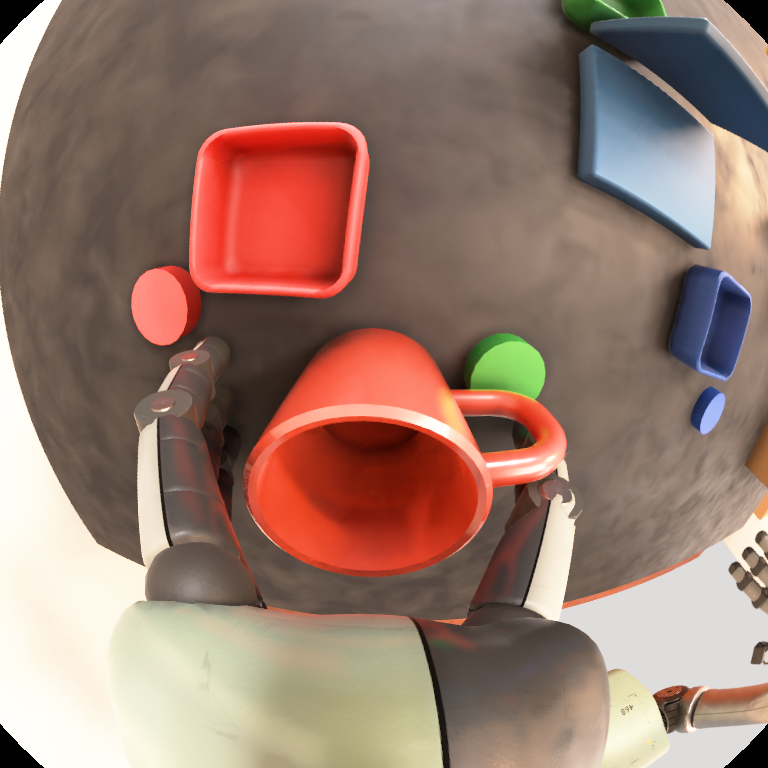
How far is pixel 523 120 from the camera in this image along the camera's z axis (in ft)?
0.289

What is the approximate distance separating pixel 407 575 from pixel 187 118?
0.320 m

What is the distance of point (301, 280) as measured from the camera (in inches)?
4.43

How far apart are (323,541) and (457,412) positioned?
6.3cm

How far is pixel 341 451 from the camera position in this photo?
14.1cm

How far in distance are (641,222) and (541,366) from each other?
99 millimetres

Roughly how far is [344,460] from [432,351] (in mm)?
63

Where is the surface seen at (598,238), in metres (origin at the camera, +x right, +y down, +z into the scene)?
(0.100, -0.068, 0.109)

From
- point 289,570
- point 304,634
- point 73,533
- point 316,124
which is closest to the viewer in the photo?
point 304,634

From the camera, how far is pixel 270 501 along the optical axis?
0.277ft

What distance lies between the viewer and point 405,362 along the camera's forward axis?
3.61 inches

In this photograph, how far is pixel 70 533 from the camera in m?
0.245

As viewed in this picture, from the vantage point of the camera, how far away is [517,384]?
127 millimetres

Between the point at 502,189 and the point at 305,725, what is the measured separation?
15.2 centimetres

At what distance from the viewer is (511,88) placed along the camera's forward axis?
81 mm

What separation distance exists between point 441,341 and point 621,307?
99 millimetres

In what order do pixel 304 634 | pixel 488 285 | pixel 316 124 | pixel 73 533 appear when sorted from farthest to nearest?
pixel 73 533
pixel 488 285
pixel 316 124
pixel 304 634

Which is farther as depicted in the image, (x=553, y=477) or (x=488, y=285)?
(x=488, y=285)

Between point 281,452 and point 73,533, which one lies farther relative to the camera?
point 73,533

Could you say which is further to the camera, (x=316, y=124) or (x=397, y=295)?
(x=397, y=295)

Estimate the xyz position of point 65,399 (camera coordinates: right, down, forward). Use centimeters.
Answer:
(-24.1, 1.2, 14.5)

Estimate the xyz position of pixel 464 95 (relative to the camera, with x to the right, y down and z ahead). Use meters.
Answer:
(0.033, -0.119, 0.085)

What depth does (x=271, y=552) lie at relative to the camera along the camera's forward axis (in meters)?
0.200
